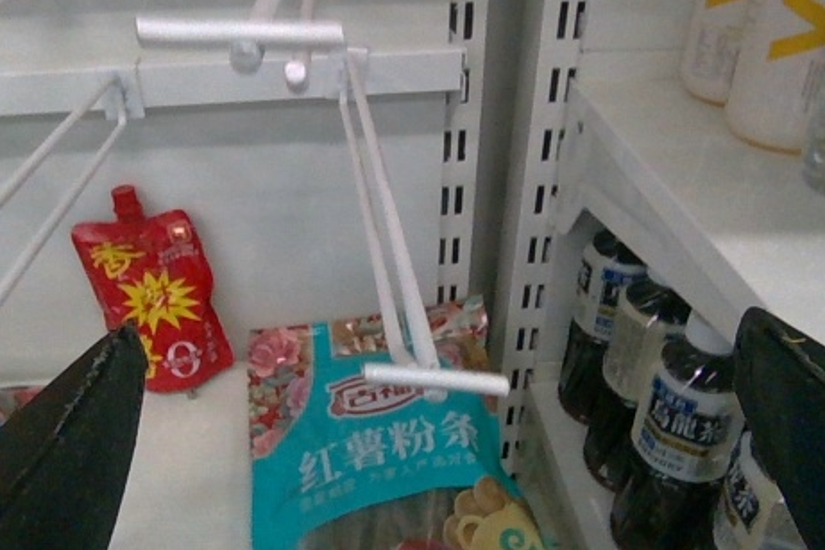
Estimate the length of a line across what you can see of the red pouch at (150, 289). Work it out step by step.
True span ≈ 8.8 cm
Edge pixels: (103, 308), (208, 266)
Apparent span = √((208 - 103)² + (308 - 266)²) = 113 px
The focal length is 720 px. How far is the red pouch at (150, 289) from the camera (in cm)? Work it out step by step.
Distance = focal length × true span / apparent span = 720 × 8.8 / 113 = 56.1 cm
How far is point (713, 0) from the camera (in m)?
0.457
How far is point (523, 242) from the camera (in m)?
0.592
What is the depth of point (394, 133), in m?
0.540
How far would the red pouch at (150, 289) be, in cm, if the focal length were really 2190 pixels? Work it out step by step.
Distance = focal length × true span / apparent span = 2190 × 8.8 / 113 = 170.5 cm
